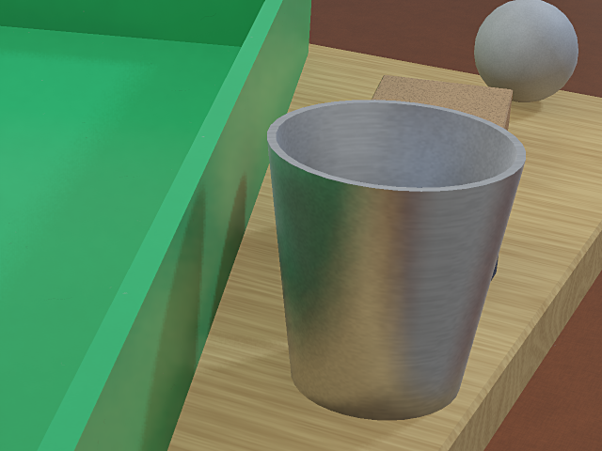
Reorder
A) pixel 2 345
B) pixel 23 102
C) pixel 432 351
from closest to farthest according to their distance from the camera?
pixel 432 351 < pixel 2 345 < pixel 23 102

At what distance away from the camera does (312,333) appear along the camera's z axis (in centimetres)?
49.3

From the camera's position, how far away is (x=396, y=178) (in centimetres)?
53.5

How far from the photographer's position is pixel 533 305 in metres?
0.587

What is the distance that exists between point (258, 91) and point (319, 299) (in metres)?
0.175

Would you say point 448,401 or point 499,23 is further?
point 499,23

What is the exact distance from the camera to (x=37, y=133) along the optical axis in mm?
724

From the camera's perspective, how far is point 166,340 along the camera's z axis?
1.479 ft

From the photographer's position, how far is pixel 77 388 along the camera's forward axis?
0.360m

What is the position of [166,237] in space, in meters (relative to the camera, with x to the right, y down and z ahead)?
(-0.040, 0.004, 0.445)

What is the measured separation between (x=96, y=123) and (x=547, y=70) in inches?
9.51

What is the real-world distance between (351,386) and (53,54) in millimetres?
411

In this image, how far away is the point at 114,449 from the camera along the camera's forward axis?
1.258ft

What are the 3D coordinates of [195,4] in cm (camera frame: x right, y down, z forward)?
(-6.2, -13.0, 87.1)

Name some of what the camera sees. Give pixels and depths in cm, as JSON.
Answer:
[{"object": "cup", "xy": [387, 248], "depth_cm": 46.4}]

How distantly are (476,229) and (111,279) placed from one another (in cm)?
17.2

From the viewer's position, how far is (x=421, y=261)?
1.532ft

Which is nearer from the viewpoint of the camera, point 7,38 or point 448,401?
point 448,401
